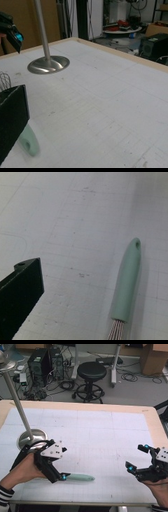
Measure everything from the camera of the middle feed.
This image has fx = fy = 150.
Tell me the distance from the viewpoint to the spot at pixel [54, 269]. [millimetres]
250 mm, roughly.
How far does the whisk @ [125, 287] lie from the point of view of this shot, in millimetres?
Estimated at 189 mm.
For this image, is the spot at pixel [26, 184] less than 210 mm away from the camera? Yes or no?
no
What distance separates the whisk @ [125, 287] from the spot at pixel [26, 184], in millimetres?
Around 336 mm, point to point.
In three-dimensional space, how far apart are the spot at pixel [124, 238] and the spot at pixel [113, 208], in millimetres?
Around 73 mm, point to point.
